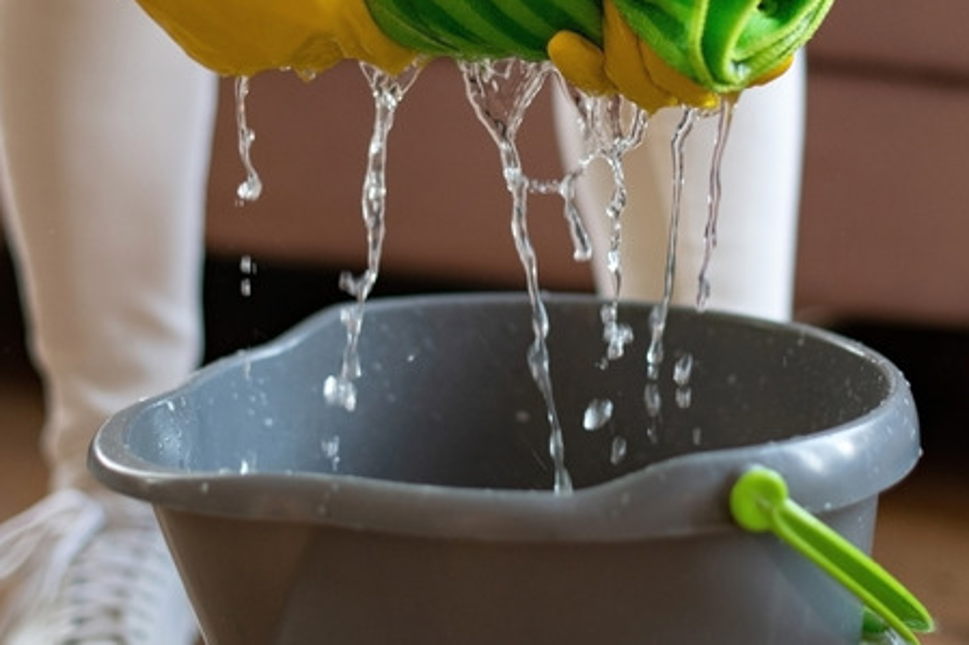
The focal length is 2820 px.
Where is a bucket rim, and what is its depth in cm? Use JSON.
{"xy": [529, 512], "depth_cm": 105.1}
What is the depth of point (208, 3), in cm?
117.9
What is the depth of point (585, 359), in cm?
134.4
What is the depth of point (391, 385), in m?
1.339
